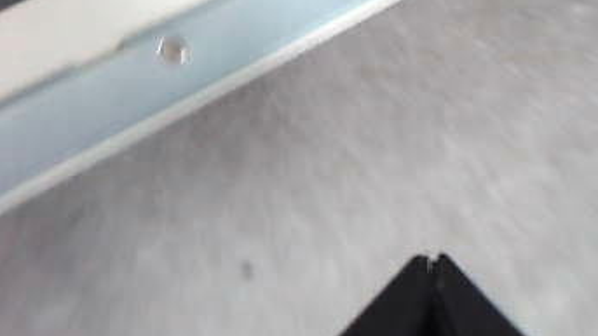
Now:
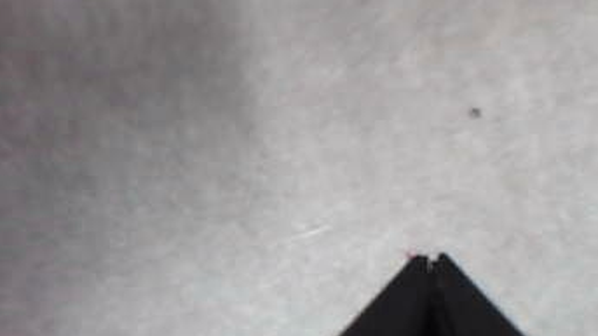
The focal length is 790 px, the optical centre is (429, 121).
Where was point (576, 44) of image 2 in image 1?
[352, 142]
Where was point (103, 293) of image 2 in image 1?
out of view
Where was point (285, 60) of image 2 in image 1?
[6, 319]
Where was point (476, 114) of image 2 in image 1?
[250, 270]
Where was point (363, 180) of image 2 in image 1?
out of view
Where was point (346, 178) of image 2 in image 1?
out of view
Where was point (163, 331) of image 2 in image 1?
out of view
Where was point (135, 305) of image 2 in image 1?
out of view
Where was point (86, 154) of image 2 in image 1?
out of view
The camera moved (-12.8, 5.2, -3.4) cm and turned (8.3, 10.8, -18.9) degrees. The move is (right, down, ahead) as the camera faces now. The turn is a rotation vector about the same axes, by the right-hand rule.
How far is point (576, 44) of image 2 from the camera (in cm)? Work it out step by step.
Same point in image 1: (352, 142)
Lens distortion: small
Without the rotation = (352, 142) rotated by (-8.3, -10.8, 18.9) degrees = (175, 206)
Shift in x = 175 − 576 = -401 px
Pixels from centre = 175 − 429 = -254 px
Depth = (focal length × move right − pixels from centre × move ahead) / shift = (790 × (-12.8) − (-254) × (-3.4)) / (-401) = (-10112 − 863.6) / (-401) = -10975.6 / (-401) = 27.4 cm
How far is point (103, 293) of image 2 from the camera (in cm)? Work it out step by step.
Same point in image 1: out of view, so can't triangulate
Depth by eye ≈ 18.6 cm
